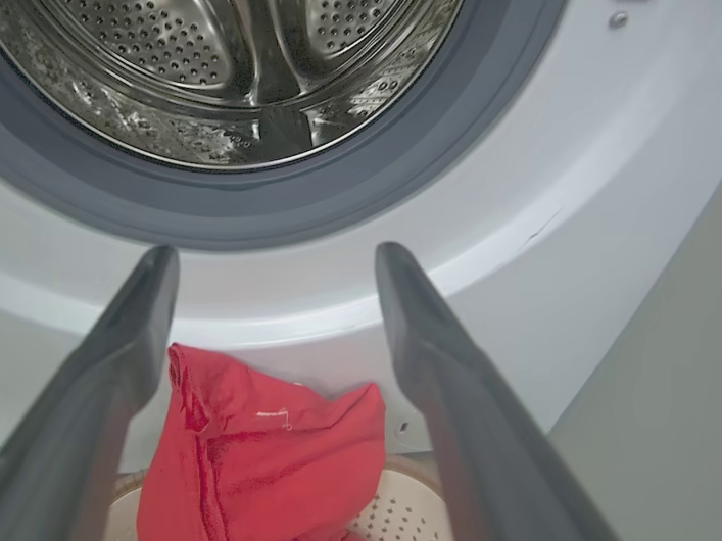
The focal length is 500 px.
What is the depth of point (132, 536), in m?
0.403
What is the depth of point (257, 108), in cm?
67.2
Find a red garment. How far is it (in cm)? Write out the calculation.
Location: (270, 458)
Endpoints: (145, 477), (379, 477)
Size in the image = 379 - 145 = 234 px
Real size ≈ 17.2 cm
Distance = focal length × real size / size in the image = 500 × 17.2 / 234 = 36.8 cm
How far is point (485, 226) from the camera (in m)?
0.338
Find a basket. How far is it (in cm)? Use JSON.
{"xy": [400, 522], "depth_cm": 42.0}
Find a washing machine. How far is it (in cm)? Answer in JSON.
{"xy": [274, 70], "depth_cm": 65.1}
